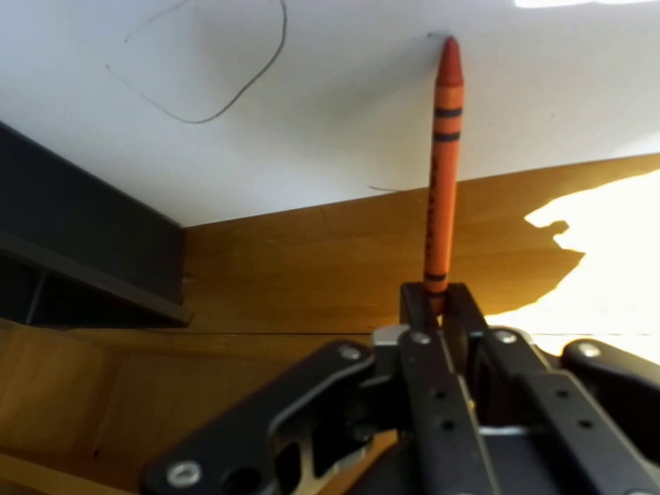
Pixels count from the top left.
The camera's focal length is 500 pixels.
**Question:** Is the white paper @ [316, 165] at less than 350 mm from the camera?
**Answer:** yes

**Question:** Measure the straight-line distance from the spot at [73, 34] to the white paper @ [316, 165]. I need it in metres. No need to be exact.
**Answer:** about 0.09 m

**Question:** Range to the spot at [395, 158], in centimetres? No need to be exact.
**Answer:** about 18 cm

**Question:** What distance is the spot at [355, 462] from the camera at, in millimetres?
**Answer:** about 120 mm

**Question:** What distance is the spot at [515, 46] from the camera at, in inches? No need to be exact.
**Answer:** about 5 in

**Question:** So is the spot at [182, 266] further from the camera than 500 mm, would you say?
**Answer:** no

